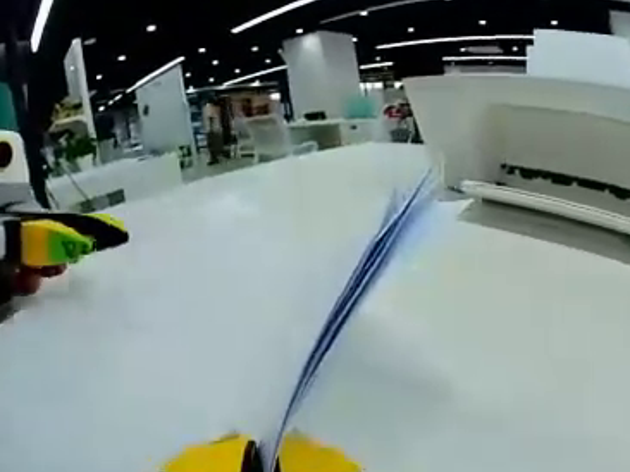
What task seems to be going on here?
A gripper seems to be picking up or moving some sheets of paper.
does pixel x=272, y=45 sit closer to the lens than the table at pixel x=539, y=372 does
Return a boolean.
false
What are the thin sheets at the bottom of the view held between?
The yellow gripper's fingers
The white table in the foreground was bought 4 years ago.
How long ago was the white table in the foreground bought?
4 years ago
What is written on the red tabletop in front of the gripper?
The tabletop is white, not red, and no writing can be seen on it.
